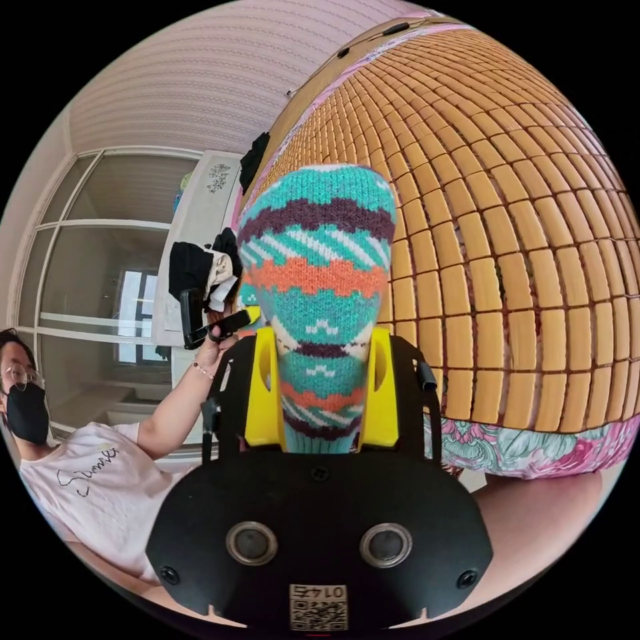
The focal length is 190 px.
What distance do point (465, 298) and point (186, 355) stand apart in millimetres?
1522

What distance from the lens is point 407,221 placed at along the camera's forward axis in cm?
14.6

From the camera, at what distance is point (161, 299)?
0.98 metres

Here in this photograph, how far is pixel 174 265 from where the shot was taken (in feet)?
2.02

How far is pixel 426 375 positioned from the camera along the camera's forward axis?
0.08 m

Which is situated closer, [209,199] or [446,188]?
[446,188]

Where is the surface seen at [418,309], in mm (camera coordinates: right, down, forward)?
(78, -14, 140)

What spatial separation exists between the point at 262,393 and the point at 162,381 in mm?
1567

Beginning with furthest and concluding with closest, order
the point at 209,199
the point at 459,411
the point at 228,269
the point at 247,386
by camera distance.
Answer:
the point at 209,199
the point at 228,269
the point at 459,411
the point at 247,386

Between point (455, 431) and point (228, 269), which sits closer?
point (455, 431)

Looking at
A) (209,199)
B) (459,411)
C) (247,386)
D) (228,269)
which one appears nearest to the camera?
(247,386)

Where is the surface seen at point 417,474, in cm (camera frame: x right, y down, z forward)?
(2.9, 4.5, 4.1)

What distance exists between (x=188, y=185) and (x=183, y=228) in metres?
0.42

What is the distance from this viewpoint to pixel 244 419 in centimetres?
6.4

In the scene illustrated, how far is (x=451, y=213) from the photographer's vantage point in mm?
111

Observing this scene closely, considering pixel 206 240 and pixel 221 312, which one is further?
pixel 206 240

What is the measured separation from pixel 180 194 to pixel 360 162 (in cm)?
172.0

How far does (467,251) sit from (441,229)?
0.03 m

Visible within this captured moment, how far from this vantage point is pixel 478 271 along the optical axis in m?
0.10

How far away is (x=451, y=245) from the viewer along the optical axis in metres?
0.12

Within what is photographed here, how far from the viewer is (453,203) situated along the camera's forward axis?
0.11 meters

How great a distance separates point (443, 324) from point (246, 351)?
13.4 centimetres

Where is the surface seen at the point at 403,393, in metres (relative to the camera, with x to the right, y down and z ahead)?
(0.035, 0.029, 0.073)
